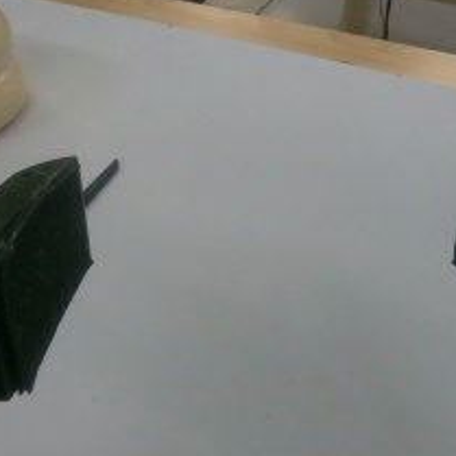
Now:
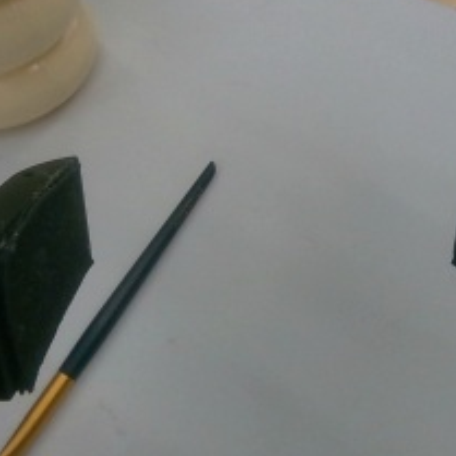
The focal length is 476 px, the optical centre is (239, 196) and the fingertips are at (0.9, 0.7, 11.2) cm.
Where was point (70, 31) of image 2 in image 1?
[4, 76]
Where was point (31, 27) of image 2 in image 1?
out of view
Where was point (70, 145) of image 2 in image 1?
[5, 159]
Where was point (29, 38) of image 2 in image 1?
out of view
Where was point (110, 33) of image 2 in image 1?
[37, 83]
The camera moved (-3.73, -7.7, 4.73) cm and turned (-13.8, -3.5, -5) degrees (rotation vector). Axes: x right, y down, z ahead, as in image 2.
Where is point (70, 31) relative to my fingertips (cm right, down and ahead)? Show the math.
Match in image 1: (4, 76)
Lens distortion: small
With the camera's turn undone = (4, 76) rotated by (13.8, 3.5, 5) degrees = (35, -72)
Shift in y = -72 - 31 = -103 px
Pixels from centre = -72 - 196 = -268 px
Depth = (focal length * move down - pixels from centre * move ahead) / shift = (476 * (-7.7) - (-268) * 4.73) / (-103) = (-3665.2 - (-1267.64)) / (-103) = -2397.56 / (-103) = 23.3 cm
Right of the camera = (x - centre x) * depth / focal length = (70 - 239) * 23.3 / 476 = -8.3 cm
Down from the camera = (y - centre y) * depth / focal length = (31 - 196) * 23.3 / 476 = -8.1 cm
From the fingertips = (right, down, depth) - fingertips = (-8.3, -8.1, 23.3) - (0.9, 0.7, 11.2) = (-9.2, -8.8, 12.1) cm
Would the fingertips close on that exact spot? no
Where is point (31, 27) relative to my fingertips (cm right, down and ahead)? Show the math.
Match in image 1: out of view, so can't triangulate
Depth by eye ~ 19.8 cm
Right of the camera = (x - centre x) * depth / focal length = (31 - 239) * 19.8 / 476 = -8.7 cm
Down from the camera = (y - centre y) * depth / focal length = (27 - 196) * 19.8 / 476 = -7.0 cm
From the fingertips = (right, down, depth) - fingertips = (-8.7, -7.0, 19.8) - (0.9, 0.7, 11.2) = (-9.6, -7.7, 8.6) cm
Would the fingertips close on that exact spot? no
